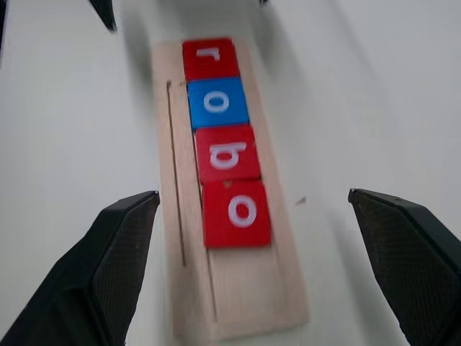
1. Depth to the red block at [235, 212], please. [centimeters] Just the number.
12.1
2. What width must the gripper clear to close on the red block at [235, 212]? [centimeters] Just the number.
2.8
